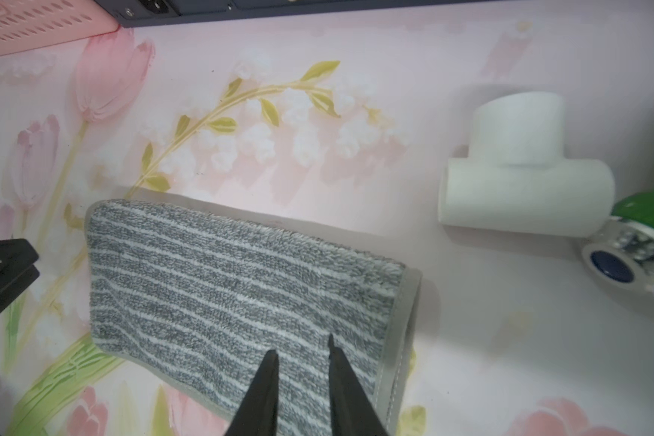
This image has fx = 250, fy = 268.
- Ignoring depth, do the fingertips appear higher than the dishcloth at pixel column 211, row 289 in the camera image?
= no
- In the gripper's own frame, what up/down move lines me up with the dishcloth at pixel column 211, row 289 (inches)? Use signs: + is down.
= 1.5
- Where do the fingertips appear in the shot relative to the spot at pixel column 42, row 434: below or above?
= above
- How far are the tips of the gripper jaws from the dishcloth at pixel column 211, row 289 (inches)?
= 4.5
